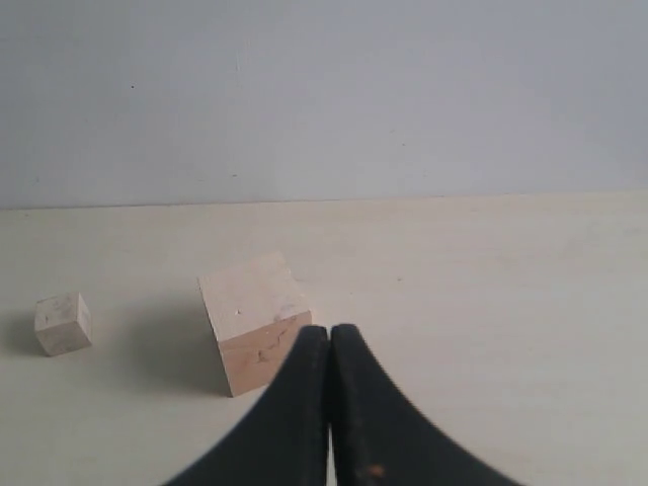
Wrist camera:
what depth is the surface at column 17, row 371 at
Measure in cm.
48.0 centimeters

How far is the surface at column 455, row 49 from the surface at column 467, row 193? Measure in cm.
19.7 centimeters

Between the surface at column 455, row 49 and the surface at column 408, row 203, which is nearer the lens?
the surface at column 455, row 49

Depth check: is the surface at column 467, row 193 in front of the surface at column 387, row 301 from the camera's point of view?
no

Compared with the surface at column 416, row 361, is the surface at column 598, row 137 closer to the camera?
no

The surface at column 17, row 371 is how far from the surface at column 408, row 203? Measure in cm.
46.9 centimeters

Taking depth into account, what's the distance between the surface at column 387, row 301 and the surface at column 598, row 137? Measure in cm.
32.6 centimeters

